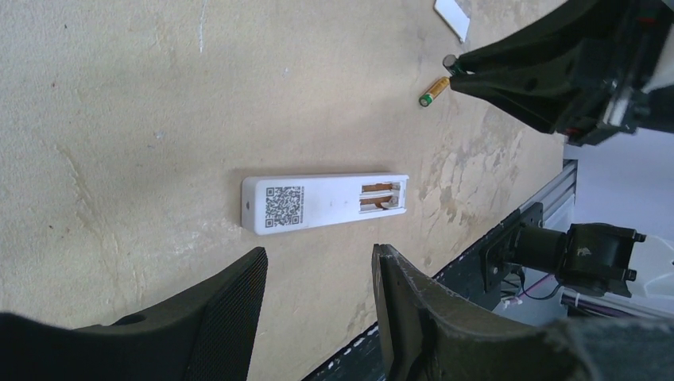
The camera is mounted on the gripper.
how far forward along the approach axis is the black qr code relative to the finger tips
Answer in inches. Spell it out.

two inches

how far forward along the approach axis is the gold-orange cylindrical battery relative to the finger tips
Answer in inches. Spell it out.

nine inches

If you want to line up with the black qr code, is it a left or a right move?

left

